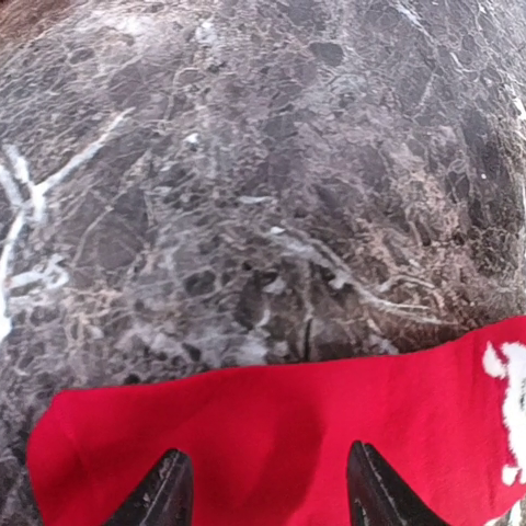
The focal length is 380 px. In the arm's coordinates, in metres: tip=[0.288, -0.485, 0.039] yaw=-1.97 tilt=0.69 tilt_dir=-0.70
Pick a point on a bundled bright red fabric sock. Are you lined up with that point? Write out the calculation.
Bundled bright red fabric sock: pixel (466, 415)
Going straight down, the gripper lands at: (257, 447)
Offset right in the picture ≈ 0.075 m
Offset up in the picture ≈ 0.001 m
Picture right, in the arm's axes = (cos(yaw), sin(yaw)) = (cos(-1.97), sin(-1.97)) = (-0.389, -0.921)
Picture up, in the arm's axes = (-sin(yaw), cos(yaw)) = (0.921, -0.389)
Move = offset right × picture right + offset up × picture up = 0.075 × (-0.389, -0.921) + 0.001 × (0.921, -0.389) = (-0.028, -0.069) m
Goal = tip + move = (0.288, -0.485) + (-0.028, -0.069) = (0.260, -0.554) m
Length of the move = √((-0.028)² + (-0.069)²) = 0.074 m
Lined up (within 0.02 m)? 0.074 ≥ 0.02, so no
